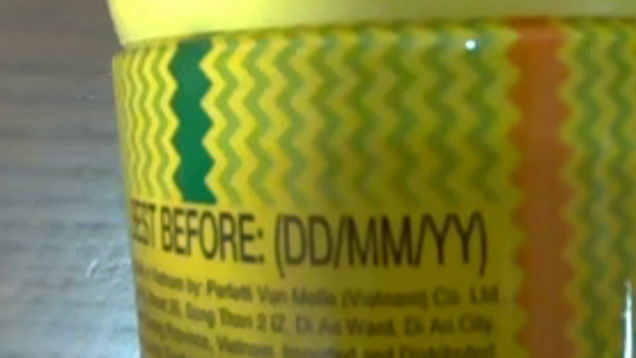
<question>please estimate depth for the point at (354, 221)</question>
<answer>Roughly 0.049 m</answer>
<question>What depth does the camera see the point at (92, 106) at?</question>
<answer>Roughly 0.108 m</answer>
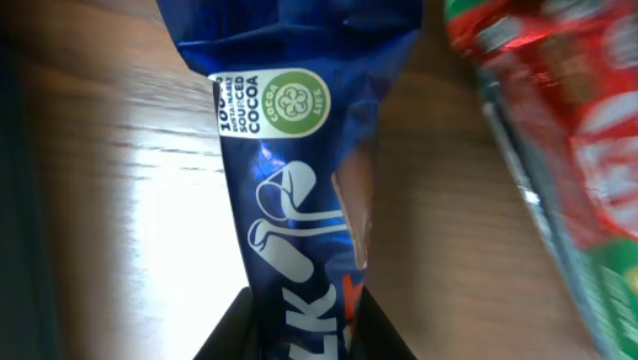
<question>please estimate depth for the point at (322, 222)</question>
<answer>Roughly 0.065 m</answer>
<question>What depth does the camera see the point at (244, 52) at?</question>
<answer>Roughly 0.061 m</answer>
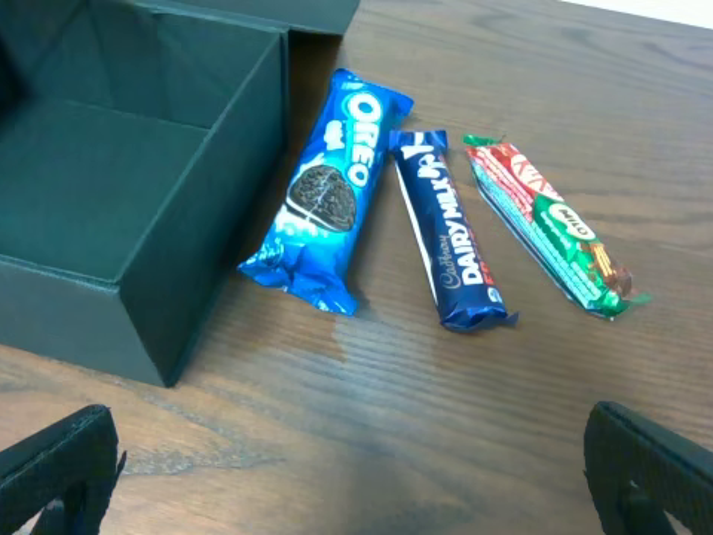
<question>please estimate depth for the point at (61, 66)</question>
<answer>Roughly 0.305 m</answer>
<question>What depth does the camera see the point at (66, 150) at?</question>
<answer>Roughly 0.298 m</answer>
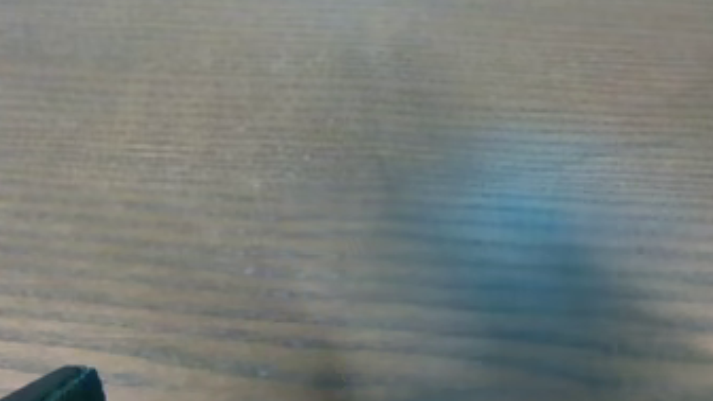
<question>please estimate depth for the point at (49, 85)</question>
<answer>Roughly 0.255 m</answer>
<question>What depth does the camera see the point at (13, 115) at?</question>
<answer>Roughly 0.249 m</answer>
